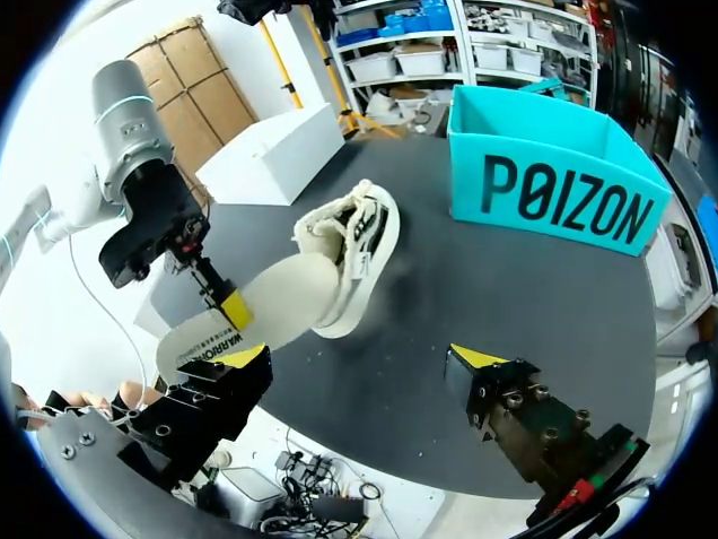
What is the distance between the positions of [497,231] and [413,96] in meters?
2.271

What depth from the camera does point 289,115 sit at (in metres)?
0.607

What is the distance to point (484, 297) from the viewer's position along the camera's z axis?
0.280 m

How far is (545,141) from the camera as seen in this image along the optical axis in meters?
0.359

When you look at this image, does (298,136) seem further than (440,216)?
Yes

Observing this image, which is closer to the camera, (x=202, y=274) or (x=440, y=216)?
(x=202, y=274)

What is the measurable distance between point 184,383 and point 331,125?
0.670 metres

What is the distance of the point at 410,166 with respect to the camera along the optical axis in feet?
1.598

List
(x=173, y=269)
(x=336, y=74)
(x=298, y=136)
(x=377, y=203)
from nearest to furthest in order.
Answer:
(x=173, y=269) → (x=377, y=203) → (x=298, y=136) → (x=336, y=74)

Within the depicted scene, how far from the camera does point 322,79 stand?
5.589ft

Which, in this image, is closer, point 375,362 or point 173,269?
point 173,269

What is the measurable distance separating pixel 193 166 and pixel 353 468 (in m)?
1.748

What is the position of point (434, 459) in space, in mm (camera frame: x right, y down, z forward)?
(82, 208, 190)

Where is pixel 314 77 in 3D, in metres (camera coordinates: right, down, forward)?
(-0.407, -1.741, 1.619)

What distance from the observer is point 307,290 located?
0.258 metres

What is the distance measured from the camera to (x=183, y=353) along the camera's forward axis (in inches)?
6.49

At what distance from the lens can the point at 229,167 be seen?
0.481m

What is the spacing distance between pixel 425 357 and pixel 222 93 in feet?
6.068

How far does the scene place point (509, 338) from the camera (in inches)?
9.45

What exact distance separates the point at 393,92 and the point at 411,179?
221.1cm

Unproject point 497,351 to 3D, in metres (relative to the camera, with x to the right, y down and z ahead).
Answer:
(0.164, 0.099, 0.237)

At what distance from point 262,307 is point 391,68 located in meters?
2.355

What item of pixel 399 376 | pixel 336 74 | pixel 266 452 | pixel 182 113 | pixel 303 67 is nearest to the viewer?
pixel 399 376
